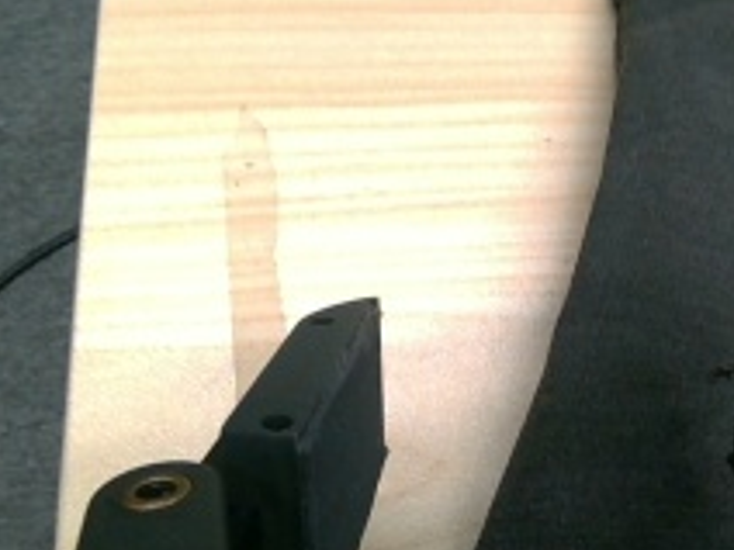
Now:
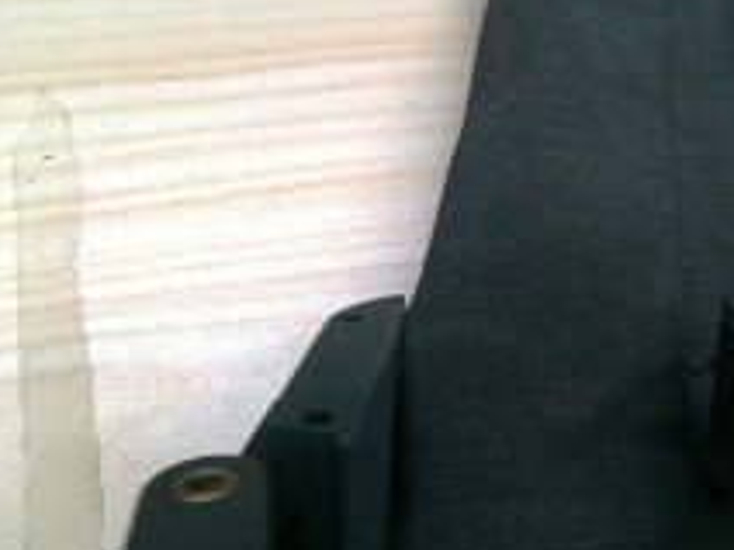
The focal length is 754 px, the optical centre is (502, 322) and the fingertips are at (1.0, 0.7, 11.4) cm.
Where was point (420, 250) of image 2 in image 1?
[560, 265]
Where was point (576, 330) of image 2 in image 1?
[693, 340]
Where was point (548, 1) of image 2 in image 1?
[678, 67]
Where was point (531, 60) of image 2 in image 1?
[664, 116]
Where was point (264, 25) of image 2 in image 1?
[424, 64]
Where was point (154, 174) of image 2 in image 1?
[336, 185]
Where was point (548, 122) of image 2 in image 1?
[678, 170]
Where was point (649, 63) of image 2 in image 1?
out of view
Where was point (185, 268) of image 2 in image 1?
[363, 266]
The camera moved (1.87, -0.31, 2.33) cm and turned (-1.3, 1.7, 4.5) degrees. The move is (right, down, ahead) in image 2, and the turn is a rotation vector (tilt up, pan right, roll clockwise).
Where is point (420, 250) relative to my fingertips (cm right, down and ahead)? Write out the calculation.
Match in image 1: (560, 265)
Lens distortion: small
With the camera's turn undone = (560, 265) rotated by (1.3, -1.7, -4.5) degrees = (532, 244)
Parallax in x = 532 - 420 = 112 px
Pixels from centre = 532 - 502 = 30 px
Depth = (focal length × move right - pixels from centre × move ahead) / parallax = (754 × 1.87 - 30 × 2.33) / 112 = (1409.98 - 69.9) / 112 = 1340.08 / 112 = 12.0 cm
Right of the camera = (x - centre x) × depth / focal length = (420 - 502) × 12.0 / 754 = -1.3 cm
Down from the camera = (y - centre y) × depth / focal length = (250 - 322) × 12.0 / 754 = -1.1 cm
From the fingertips = (right, down, depth) - fingertips = (-1.3, -1.1, 12.0) - (1.0, 0.7, 11.4) = (-2.3, -1.8, 0.6) cm
Between the fingers? maybe
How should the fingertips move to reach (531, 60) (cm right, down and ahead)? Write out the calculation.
Match in image 1: (664, 116)
Lens distortion: small
With the camera's turn undone = (664, 116) rotated by (1.3, -1.7, -4.5) degrees = (624, 87)
Parallax in x = 624 - 531 = 93 px
Pixels from centre = 624 - 502 = 122 px
Depth = (focal length × move right - pixels from centre × move ahead) / parallax = (754 × 1.87 - 122 × 2.33) / 93 = (1409.98 - 284.26) / 93 = 1125.72 / 93 = 12.1 cm
Right of the camera = (x - centre x) × depth / focal length = (531 - 502) × 12.1 / 754 = 0.5 cm
Down from the camera = (y - centre y) × depth / focal length = (60 - 322) × 12.1 / 754 = -4.2 cm
From the fingertips = (right, down, depth) - fingertips = (0.5, -4.2, 12.1) - (1.0, 0.7, 11.4) = (-0.5, -4.9, 0.7) cm
Between the fingers? no
